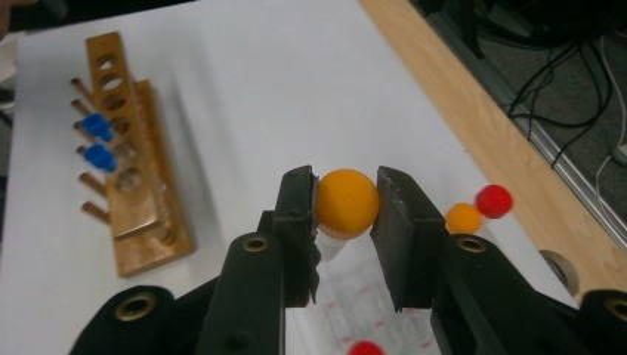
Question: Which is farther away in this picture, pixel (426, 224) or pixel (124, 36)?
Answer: pixel (124, 36)

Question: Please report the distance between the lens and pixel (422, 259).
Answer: 0.08 m

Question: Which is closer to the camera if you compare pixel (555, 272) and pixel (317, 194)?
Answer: pixel (317, 194)

